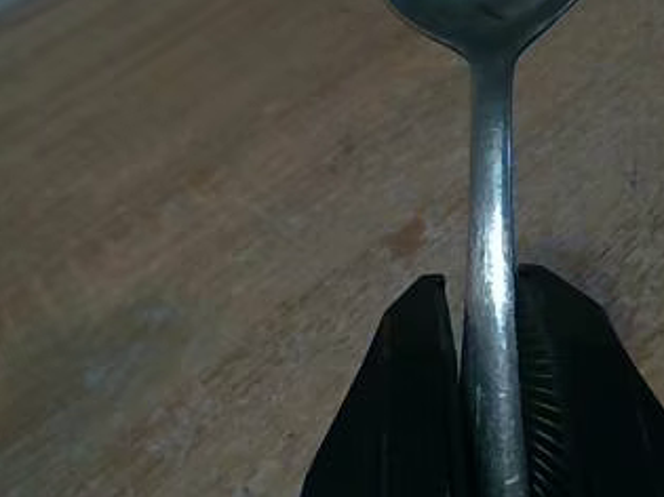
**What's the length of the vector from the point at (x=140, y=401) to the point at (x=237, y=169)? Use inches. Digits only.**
4.1

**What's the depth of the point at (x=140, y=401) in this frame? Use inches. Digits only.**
9.2

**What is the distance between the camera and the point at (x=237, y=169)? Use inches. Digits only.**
12.3

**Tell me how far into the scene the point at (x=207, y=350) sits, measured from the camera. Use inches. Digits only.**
9.4

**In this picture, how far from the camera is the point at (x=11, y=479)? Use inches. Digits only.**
9.1

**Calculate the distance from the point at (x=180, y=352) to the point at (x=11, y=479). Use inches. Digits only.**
2.1

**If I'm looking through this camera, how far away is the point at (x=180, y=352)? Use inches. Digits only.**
9.6

